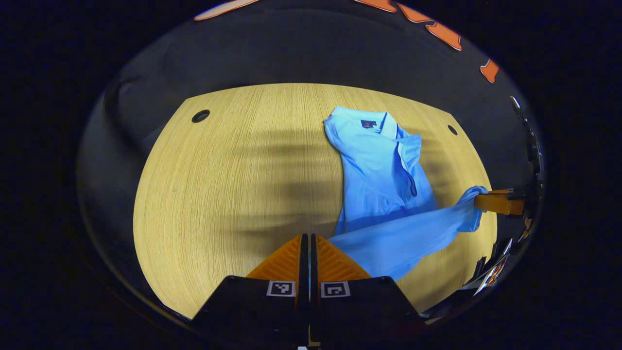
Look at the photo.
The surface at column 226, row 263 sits 7.0 inches from the camera.
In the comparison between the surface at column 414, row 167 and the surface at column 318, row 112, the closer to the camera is the surface at column 414, row 167.
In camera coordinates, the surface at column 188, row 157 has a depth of 10.1 inches.
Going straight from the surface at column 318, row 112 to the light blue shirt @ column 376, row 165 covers 7.5 inches.
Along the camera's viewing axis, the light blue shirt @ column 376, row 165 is 10.4 inches out.
